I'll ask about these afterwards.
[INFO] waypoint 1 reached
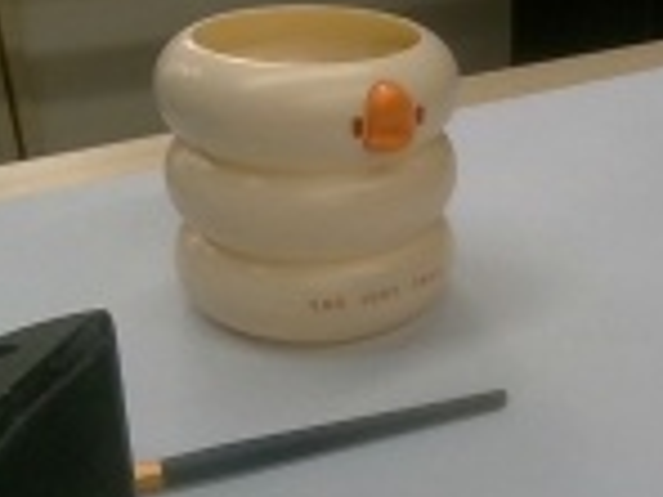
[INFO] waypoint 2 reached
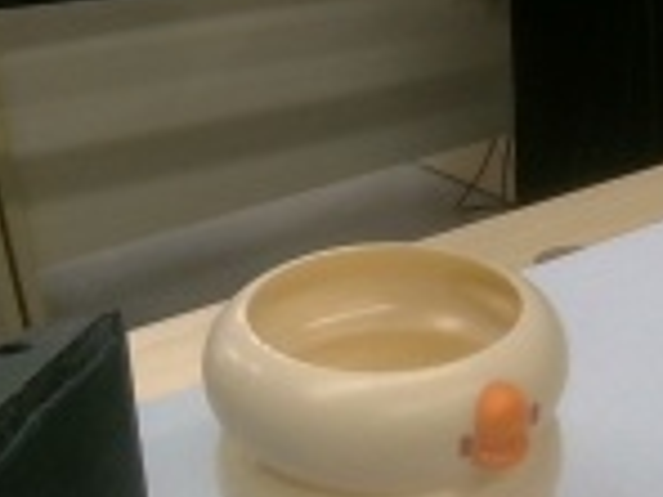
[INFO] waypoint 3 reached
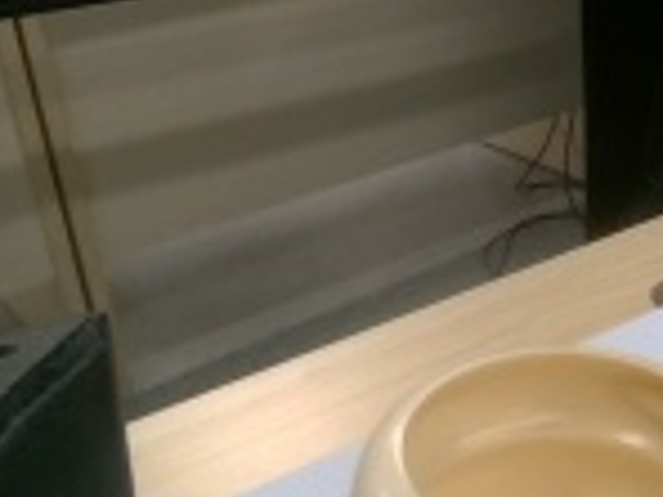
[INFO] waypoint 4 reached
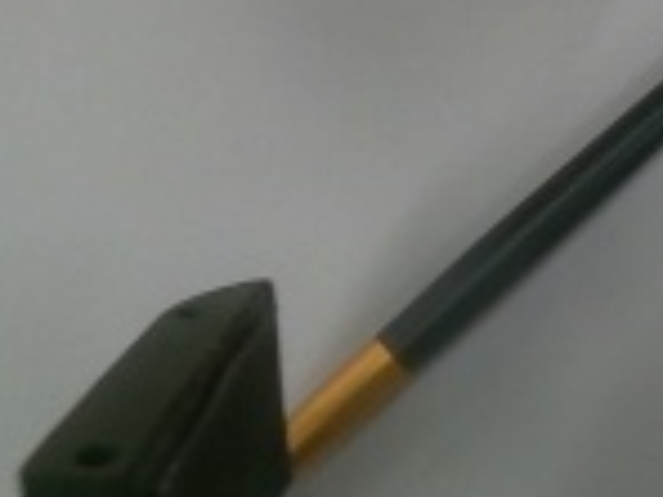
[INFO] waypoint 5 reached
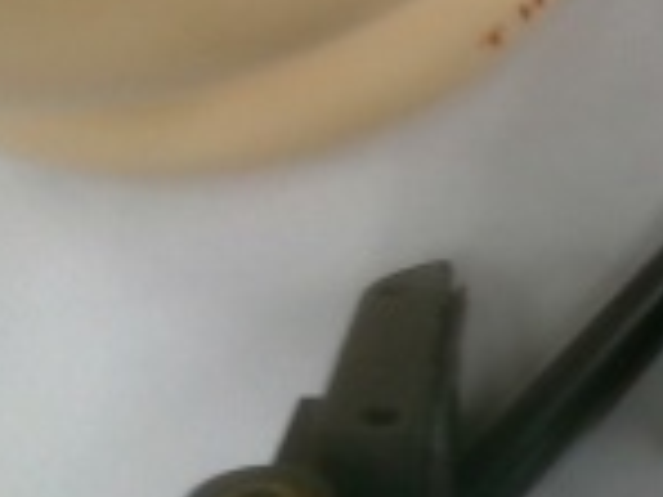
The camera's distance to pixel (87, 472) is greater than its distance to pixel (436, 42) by 1.0in.
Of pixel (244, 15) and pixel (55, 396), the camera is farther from pixel (55, 396).
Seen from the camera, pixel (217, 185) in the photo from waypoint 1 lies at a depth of 12.8in.
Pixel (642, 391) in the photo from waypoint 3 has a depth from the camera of 9.8in.
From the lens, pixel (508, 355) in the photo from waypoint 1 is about 13.2in away.
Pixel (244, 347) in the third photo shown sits 68.5in from the camera.
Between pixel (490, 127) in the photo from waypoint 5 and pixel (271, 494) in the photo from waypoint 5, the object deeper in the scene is pixel (490, 127) in the photo from waypoint 5.
